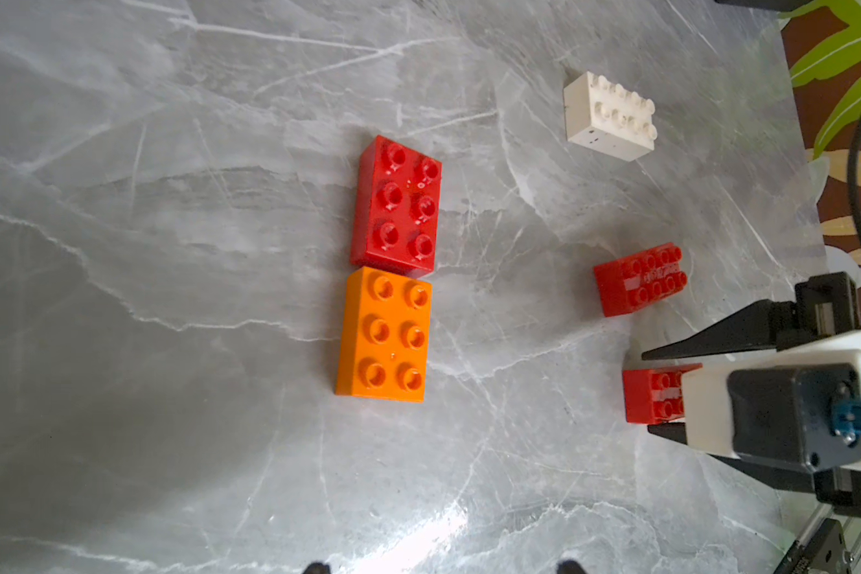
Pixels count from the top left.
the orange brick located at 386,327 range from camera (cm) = 17
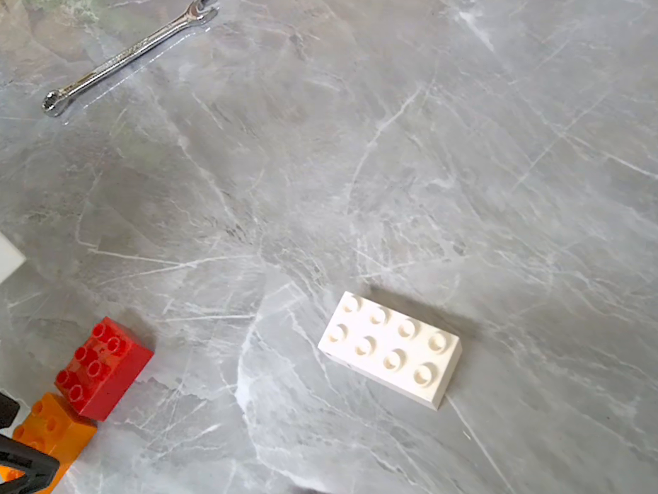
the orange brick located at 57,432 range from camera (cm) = 27
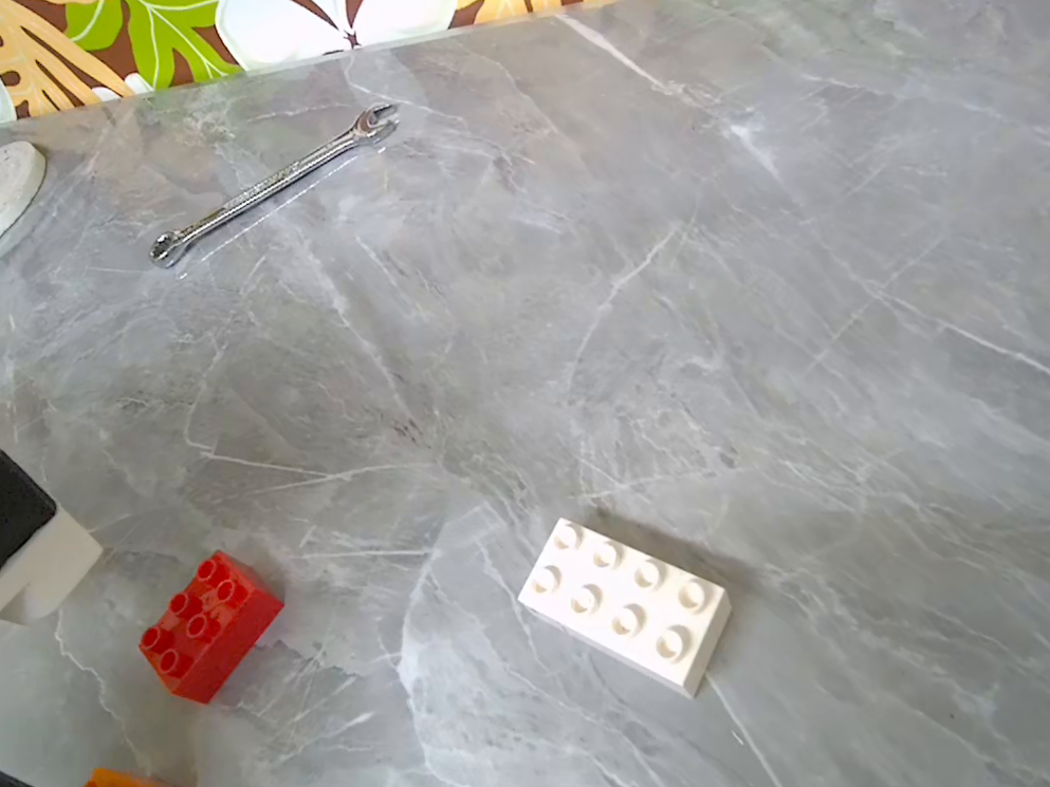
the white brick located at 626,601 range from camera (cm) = 23
